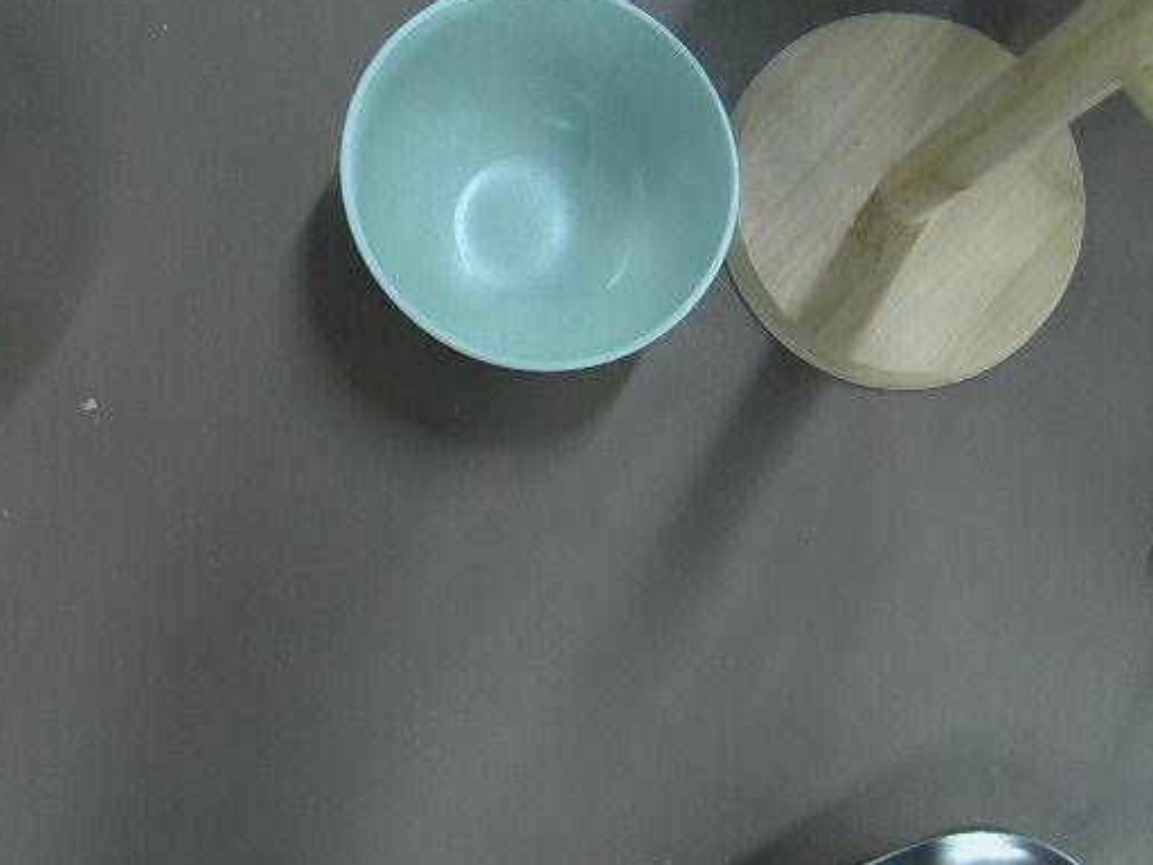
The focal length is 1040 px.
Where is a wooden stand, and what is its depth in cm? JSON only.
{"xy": [906, 244], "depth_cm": 40.5}
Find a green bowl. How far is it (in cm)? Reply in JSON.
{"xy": [541, 170], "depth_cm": 39.3}
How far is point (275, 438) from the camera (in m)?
0.39
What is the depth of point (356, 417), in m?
0.39
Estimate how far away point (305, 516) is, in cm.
38.7
